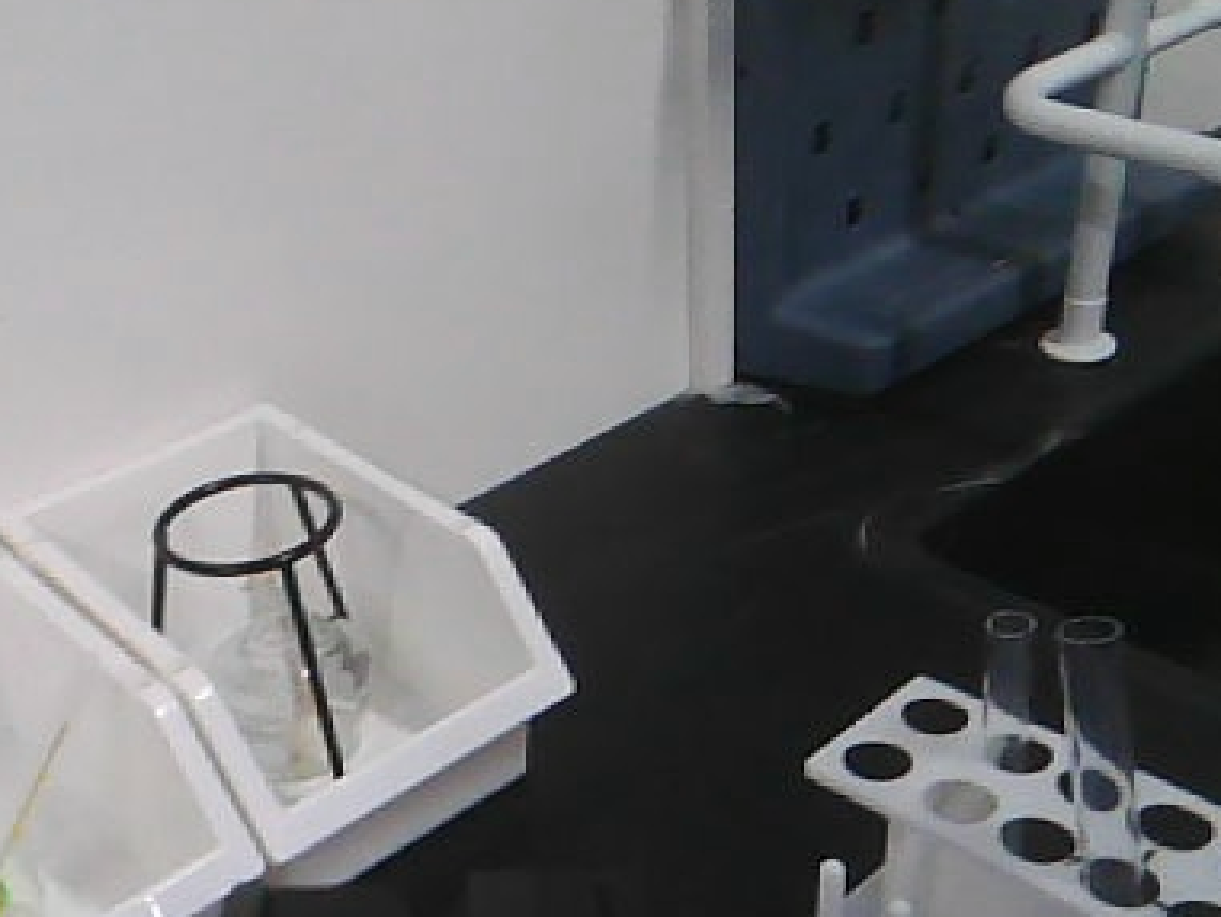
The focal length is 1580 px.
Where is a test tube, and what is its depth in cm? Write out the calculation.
Pixel: (1091, 639)
Edges: (1086, 615), (1119, 905)
Size in pixels = sqrt((1119 - 1086)^2 + (905 - 615)^2) = 292 px
Actual size: about 9.2 cm
Distance from the camera = focal length * actual size / size in pixels = 1580 * 9.2 / 292 = 49.8 cm
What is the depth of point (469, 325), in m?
0.883
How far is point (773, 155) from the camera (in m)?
0.937
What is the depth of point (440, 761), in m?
0.649
